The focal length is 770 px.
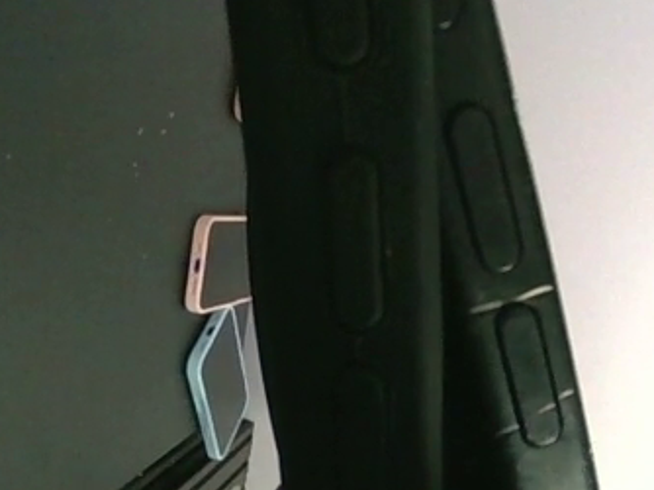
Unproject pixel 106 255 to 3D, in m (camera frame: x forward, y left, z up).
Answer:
(0.467, 0.131, -0.007)

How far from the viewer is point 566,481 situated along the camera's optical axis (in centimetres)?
6.7

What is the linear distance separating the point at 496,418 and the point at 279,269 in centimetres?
2.3

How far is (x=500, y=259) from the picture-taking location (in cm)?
6.2

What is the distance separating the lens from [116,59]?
43.5 centimetres

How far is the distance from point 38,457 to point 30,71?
0.704ft

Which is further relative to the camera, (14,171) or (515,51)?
(515,51)

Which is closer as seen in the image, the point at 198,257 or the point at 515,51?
the point at 198,257

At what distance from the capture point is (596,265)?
72.6 centimetres

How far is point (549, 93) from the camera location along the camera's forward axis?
2.377 feet

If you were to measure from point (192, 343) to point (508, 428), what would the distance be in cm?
57.6

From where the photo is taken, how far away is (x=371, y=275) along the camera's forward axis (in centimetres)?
5.5

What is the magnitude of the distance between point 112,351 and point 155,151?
13.1cm

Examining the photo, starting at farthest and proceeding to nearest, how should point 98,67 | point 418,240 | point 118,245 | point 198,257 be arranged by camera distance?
point 198,257 → point 118,245 → point 98,67 → point 418,240

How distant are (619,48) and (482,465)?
71.9cm

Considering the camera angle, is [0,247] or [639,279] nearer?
[0,247]

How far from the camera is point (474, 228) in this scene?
61 millimetres

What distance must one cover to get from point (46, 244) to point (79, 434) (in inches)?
5.45

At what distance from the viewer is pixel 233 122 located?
0.617 m

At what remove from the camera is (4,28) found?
34.3 centimetres

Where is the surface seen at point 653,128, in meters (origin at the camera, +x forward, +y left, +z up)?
(0.704, -0.303, 0.108)

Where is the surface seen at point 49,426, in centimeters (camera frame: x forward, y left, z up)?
(44.5, 15.8, -10.4)

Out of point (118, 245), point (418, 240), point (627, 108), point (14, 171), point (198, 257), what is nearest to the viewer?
point (418, 240)
